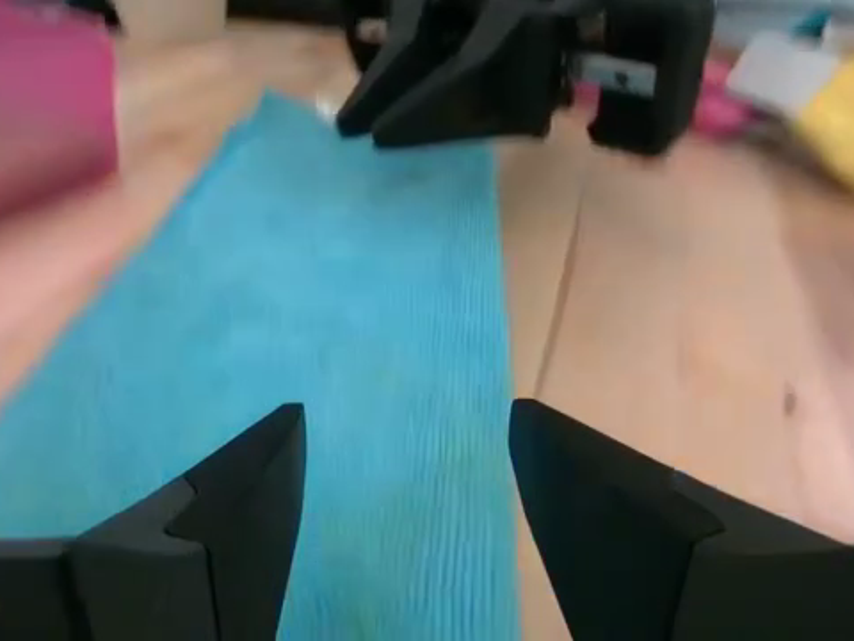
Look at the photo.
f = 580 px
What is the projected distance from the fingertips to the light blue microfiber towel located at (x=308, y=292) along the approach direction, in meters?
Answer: 0.114 m
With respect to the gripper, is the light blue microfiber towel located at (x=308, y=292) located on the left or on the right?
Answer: left
